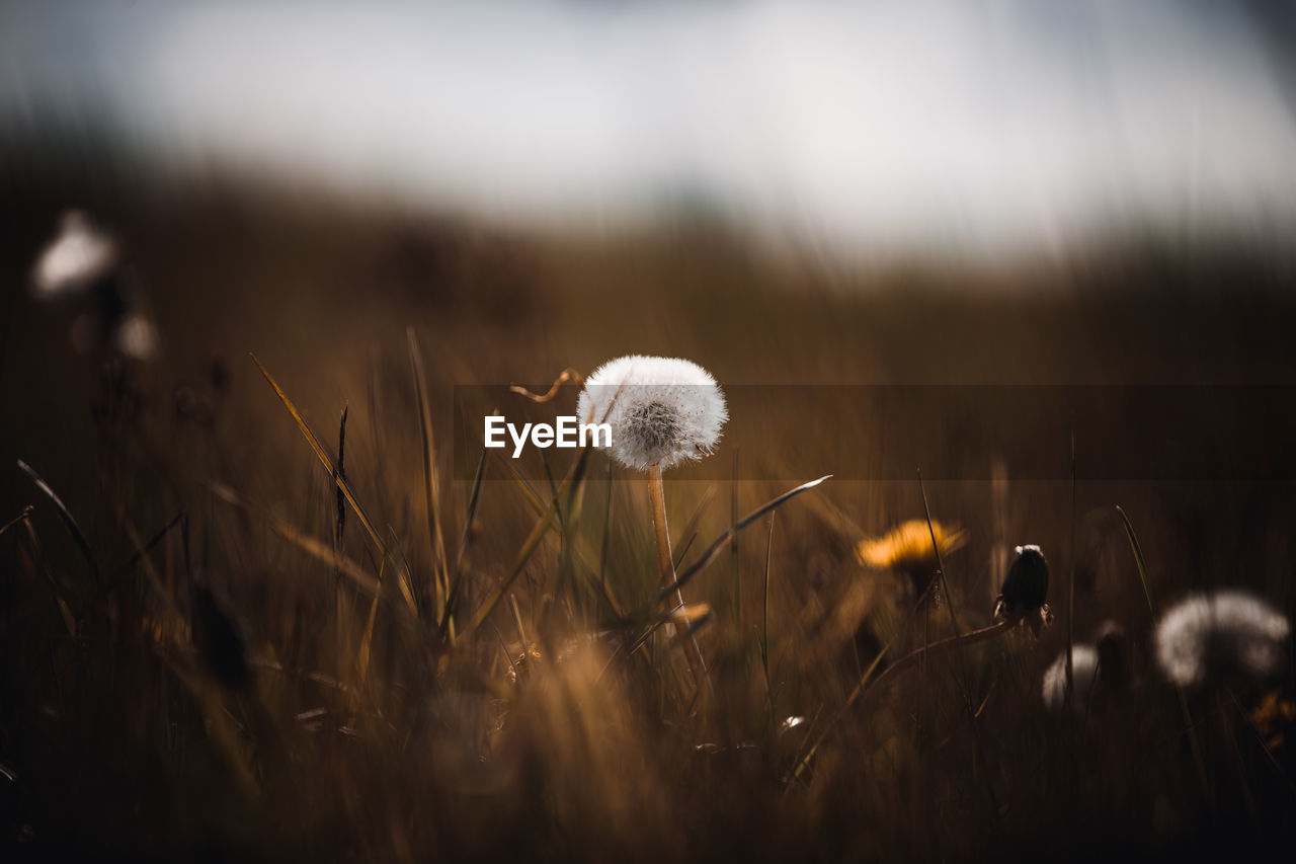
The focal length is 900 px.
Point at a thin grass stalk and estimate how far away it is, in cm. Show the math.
Location: (1179, 689)
Endpoints: (1119, 504), (1212, 803)
Size in the image = √((1212 - 1119)² + (803 - 504)²) = 313 px
Physical size ≈ 8.1 cm
Depth = focal length · physical size / size in the image = 900 · 8.1 / 313 = 23.3 cm
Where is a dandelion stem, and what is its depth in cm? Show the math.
Location: (669, 566)
Endpoints: (648, 470), (700, 688)
Size in the image = √((700 - 648)² + (688 - 470)²) = 224 px
Physical size ≈ 6.3 cm
Depth = focal length · physical size / size in the image = 900 · 6.3 / 224 = 25.3 cm
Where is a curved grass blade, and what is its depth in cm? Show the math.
Location: (340, 481)
Endpoints: (254, 355), (417, 609)
Size in the image = √((417 - 254)² + (609 - 355)²) = 302 px
Physical size ≈ 7.8 cm
Depth = focal length · physical size / size in the image = 900 · 7.8 / 302 = 23.2 cm
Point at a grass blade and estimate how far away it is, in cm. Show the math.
Location: (429, 472)
Endpoints: (411, 327), (442, 608)
Size in the image = √((442 - 411)² + (608 - 327)²) = 283 px
Physical size ≈ 7.1 cm
Depth = focal length · physical size / size in the image = 900 · 7.1 / 283 = 22.6 cm
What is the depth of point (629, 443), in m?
0.268
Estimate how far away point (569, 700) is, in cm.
21.1
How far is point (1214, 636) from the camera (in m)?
0.261
